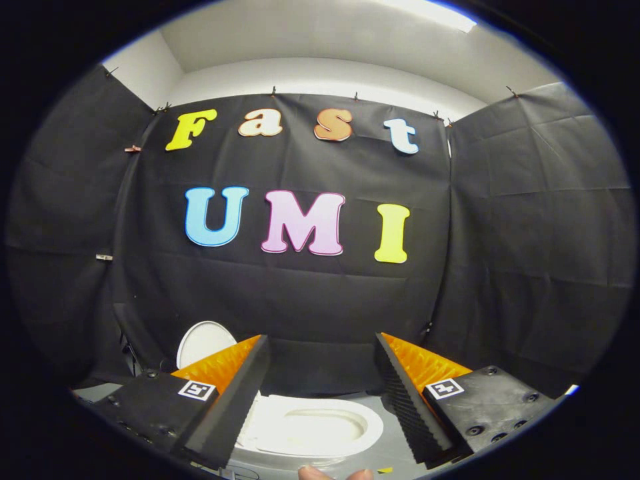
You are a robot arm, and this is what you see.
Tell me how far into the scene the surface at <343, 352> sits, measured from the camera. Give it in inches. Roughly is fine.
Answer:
Approx. 37 in.
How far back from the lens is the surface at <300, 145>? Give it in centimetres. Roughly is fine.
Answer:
Approx. 99 cm.
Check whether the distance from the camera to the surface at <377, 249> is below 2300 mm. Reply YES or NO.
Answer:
YES.
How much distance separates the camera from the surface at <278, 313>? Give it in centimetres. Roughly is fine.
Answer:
Approx. 94 cm.
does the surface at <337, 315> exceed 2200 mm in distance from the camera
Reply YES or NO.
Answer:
NO.
